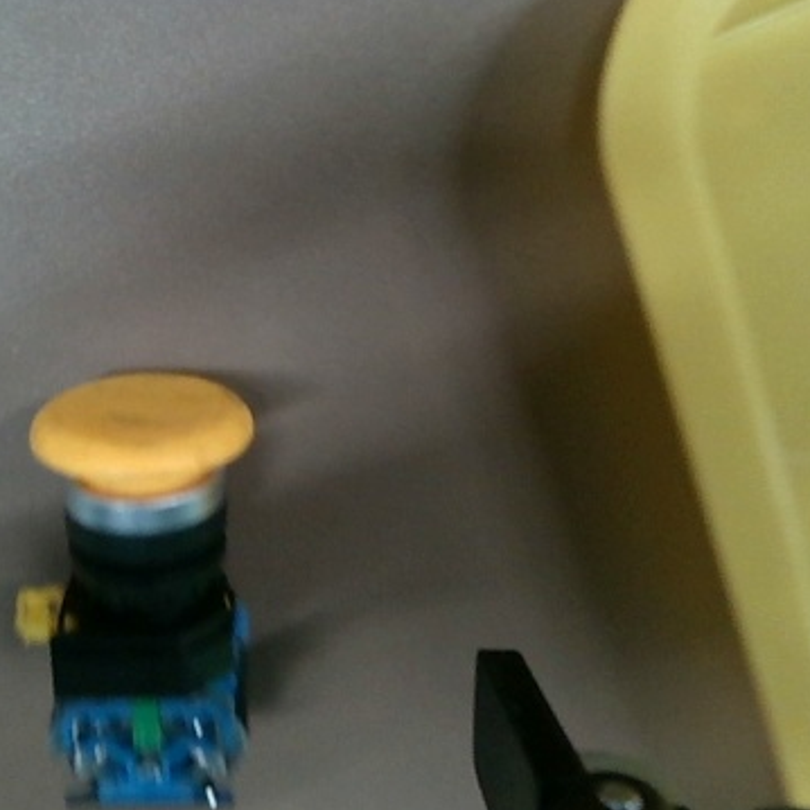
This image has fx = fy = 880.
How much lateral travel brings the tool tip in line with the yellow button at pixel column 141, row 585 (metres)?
left: 0.014
